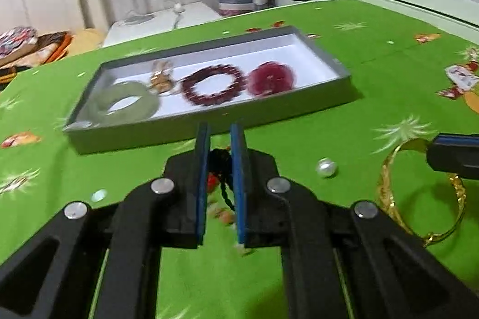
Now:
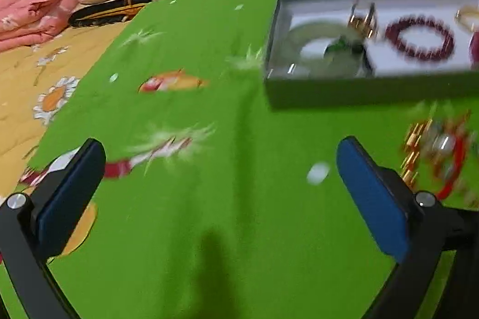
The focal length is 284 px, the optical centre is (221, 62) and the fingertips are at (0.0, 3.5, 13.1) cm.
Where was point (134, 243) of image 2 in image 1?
out of view
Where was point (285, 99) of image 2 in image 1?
[83, 145]
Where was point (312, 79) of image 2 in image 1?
[97, 130]
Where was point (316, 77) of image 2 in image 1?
[102, 127]
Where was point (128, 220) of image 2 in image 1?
out of view
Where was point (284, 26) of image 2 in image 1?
[104, 88]
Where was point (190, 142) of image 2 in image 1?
[25, 180]
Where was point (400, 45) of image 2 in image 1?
[188, 92]
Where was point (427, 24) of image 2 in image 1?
[223, 70]
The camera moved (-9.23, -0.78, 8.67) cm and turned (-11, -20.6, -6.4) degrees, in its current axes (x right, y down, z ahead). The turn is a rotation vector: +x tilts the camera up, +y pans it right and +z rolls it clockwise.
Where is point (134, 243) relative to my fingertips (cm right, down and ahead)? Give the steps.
In image 1: out of view, so can't triangulate
Estimated depth ≈ 14.2 cm
Right of the camera ≈ -5.3 cm
Down from the camera ≈ 11.1 cm
From the fingertips = (right, down, depth) − fingertips = (-5.3, 11.1, 14.2) − (0.0, 3.5, 13.1) = (-5.3, 7.6, 1.1) cm
Between the fingers? no
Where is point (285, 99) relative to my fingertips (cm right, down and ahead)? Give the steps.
In image 1: (83, 145)
Lens distortion: too large to triangulate
Estimated depth ≈ 20.5 cm
Right of the camera ≈ 4.8 cm
Down from the camera ≈ 2.7 cm
From the fingertips = (right, down, depth) − fingertips = (4.8, 2.7, 20.5) − (0.0, 3.5, 13.1) = (4.8, -0.8, 7.4) cm
Between the fingers? no
